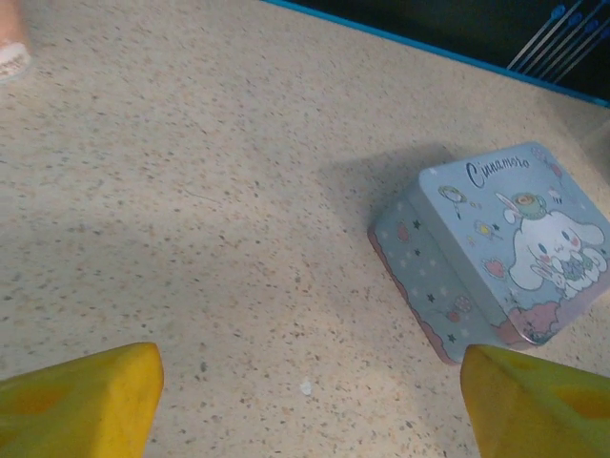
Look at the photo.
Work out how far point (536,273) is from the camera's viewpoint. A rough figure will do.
It's about 24 centimeters away.
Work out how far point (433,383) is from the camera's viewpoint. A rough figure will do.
It's about 26 centimeters away.
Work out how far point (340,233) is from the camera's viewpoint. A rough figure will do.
It's about 30 centimeters away.
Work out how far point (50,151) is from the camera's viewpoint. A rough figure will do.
It's about 25 centimeters away.
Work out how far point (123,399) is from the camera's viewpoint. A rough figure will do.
It's about 8 centimeters away.
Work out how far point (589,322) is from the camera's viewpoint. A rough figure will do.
It's about 35 centimeters away.
